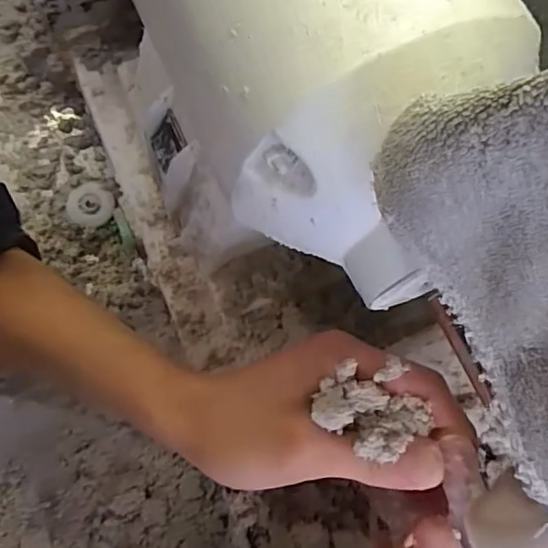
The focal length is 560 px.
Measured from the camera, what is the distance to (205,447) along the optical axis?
0.746 feet

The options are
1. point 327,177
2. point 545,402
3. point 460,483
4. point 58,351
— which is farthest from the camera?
point 58,351

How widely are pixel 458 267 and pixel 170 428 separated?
0.147 m

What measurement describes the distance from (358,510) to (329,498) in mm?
19

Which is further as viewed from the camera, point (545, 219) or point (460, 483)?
point (460, 483)

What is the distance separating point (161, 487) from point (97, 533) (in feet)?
0.144

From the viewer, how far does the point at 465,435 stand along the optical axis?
212 millimetres

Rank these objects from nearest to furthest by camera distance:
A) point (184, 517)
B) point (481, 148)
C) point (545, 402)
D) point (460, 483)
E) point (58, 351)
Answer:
1. point (481, 148)
2. point (545, 402)
3. point (460, 483)
4. point (58, 351)
5. point (184, 517)

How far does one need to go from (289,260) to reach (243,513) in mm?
130

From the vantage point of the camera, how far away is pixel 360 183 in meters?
0.179

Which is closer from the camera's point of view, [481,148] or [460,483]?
[481,148]

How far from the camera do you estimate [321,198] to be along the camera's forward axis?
0.186 meters

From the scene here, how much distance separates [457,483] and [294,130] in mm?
139

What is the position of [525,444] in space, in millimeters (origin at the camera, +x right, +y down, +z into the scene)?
(63, 43, 145)

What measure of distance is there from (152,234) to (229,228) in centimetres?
8.7

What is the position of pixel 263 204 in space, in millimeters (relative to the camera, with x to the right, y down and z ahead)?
(-4, -25, 199)

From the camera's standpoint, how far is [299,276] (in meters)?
0.314

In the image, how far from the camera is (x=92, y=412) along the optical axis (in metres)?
0.361

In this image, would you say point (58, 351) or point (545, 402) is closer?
point (545, 402)

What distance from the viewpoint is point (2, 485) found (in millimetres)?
342

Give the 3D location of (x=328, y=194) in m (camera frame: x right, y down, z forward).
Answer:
(0.018, -0.026, 0.184)

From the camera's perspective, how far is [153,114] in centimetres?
29.4

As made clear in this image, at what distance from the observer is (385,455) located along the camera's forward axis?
21.0cm
